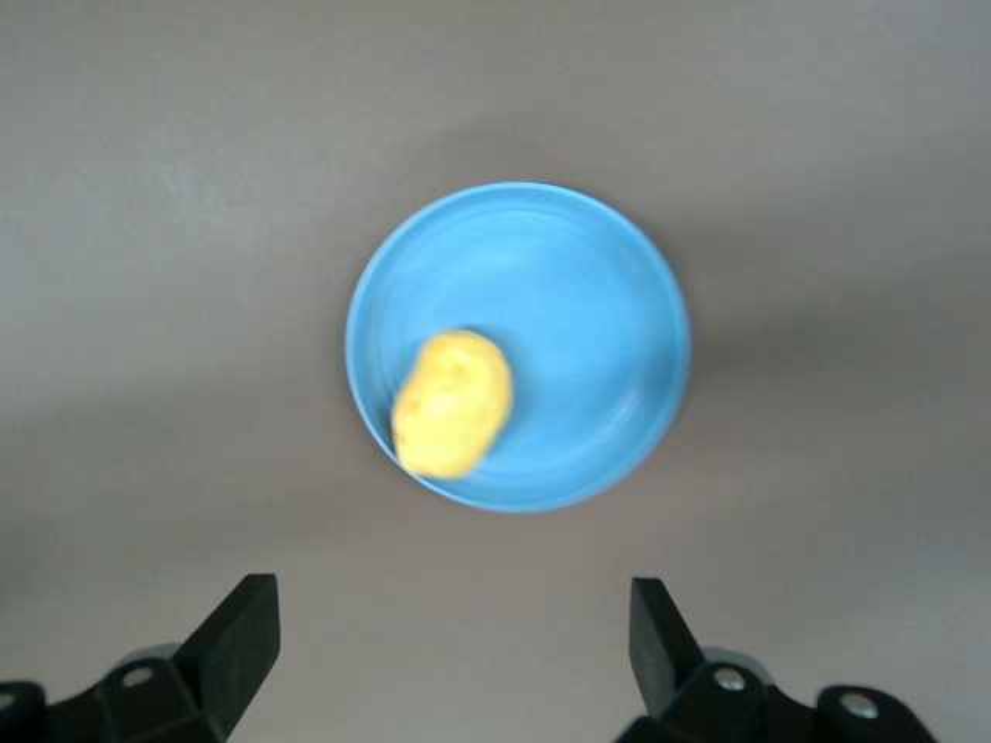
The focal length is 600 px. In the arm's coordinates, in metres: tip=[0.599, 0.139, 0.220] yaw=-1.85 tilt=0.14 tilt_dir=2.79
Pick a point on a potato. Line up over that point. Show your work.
Potato: pixel (452, 403)
Where the gripper would land: (479, 401)
Error right in the picture ≈ -0.015 m
Error up in the picture ≈ 0.000 m
Picture right, in the arm's axes = (cos(yaw), sin(yaw)) = (cos(-1.85), sin(-1.85)) = (-0.276, -0.961)
Picture up, in the arm's axes = (-sin(yaw), cos(yaw)) = (0.961, -0.276)
Move = error right × picture right + error up × picture up = -0.015 × (-0.276, -0.961) + 0.000 × (0.961, -0.276) = (0.004, 0.014) m
New position = tip + move = (0.599, 0.139) + (0.004, 0.014) = (0.603, 0.153) m
Length of the move = √(0.004² + 0.014²) = 0.015 m
Lined up already (within 0.02 m)? 0.015 < 0.02, so yes
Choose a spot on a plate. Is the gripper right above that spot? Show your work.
Plate: pixel (534, 267)
Where the gripper would land: (479, 401)
Error right in the picture ≈ 0.033 m
Error up in the picture ≈ 0.071 m
Picture right, in the arm's axes = (cos(yaw), sin(yaw)) = (cos(-1.85), sin(-1.85)) = (-0.276, -0.961)
Picture up, in the arm's axes = (-sin(yaw), cos(yaw)) = (0.961, -0.276)
Move = error right × picture right + error up × picture up = 0.033 × (-0.276, -0.961) + 0.071 × (0.961, -0.276) = (0.059, -0.051) m
New position = tip + move = (0.599, 0.139) + (0.059, -0.051) = (0.658, 0.088) m
Length of the move = √(0.059² + (-0.051)²) = 0.078 m
Lined up (within 0.02 m)? 0.078 ≥ 0.02, so no
